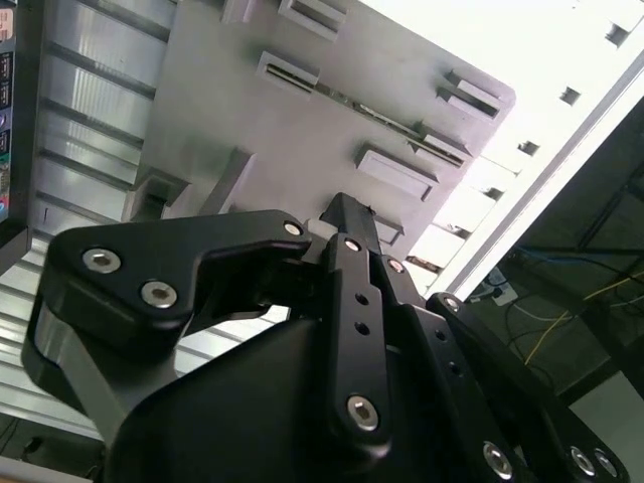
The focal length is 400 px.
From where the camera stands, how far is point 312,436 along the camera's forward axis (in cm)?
6.5

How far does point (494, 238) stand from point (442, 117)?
117 mm

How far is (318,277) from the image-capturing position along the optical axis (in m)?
0.12

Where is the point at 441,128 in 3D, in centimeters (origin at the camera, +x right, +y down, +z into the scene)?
(8.1, -7.4, 26.8)

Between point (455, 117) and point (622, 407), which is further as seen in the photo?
point (622, 407)

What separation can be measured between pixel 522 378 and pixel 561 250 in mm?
1294

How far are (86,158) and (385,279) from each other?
0.28 meters

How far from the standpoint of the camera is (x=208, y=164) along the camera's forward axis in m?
0.29

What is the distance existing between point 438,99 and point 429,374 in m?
0.22

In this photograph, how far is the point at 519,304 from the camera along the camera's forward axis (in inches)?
55.22

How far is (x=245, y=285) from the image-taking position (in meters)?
0.11

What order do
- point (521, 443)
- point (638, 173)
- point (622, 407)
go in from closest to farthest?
point (521, 443) < point (638, 173) < point (622, 407)

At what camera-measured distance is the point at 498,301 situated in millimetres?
1370

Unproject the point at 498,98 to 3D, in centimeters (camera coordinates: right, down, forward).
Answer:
(11.3, -8.9, 25.1)

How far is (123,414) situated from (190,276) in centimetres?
2.8

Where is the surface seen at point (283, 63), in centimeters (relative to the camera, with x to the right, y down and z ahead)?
(-2.2, -10.2, 23.2)

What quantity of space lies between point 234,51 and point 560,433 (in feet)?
0.83

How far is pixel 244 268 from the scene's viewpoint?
0.345ft

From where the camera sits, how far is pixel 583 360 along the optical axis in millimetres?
1559

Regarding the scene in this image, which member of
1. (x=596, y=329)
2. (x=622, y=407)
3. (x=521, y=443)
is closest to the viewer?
(x=521, y=443)

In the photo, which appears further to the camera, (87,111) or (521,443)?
(87,111)

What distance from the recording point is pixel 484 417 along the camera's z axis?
7.6cm

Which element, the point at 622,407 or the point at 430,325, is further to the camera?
the point at 622,407
